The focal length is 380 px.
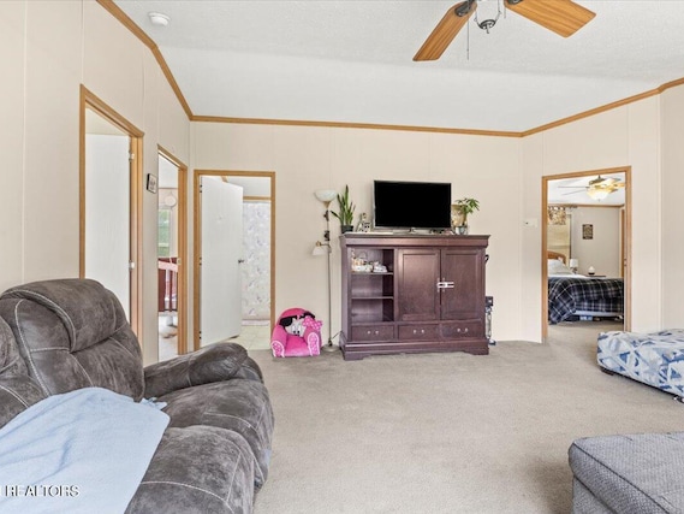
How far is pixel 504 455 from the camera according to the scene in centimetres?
200

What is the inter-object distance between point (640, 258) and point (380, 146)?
299 cm

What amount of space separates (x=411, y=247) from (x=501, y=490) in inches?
99.6

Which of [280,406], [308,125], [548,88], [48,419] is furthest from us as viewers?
[308,125]

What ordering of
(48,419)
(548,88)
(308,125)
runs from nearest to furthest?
(48,419)
(548,88)
(308,125)

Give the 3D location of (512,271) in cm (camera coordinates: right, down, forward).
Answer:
(217, 18, 473)

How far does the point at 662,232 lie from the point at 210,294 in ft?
15.6

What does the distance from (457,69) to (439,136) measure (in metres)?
1.46

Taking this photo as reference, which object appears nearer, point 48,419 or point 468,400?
point 48,419

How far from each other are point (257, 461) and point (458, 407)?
1.72 meters

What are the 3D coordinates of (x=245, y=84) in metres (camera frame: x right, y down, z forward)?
(-0.87, -1.56, 3.47)

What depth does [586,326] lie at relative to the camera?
5545mm

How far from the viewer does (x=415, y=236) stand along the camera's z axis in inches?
155

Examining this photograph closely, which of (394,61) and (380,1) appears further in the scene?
(394,61)

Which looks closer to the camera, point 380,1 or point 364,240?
point 380,1

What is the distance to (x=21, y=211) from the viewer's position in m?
1.63

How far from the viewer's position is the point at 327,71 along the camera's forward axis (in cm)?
321

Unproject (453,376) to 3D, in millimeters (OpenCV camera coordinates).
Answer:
(998, 1058, 3342)

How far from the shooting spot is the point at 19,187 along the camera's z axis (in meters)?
1.62

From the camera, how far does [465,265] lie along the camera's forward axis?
4.06 metres

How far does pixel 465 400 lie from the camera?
2.79m

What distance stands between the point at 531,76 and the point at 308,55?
196 cm

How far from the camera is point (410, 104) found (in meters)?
3.88
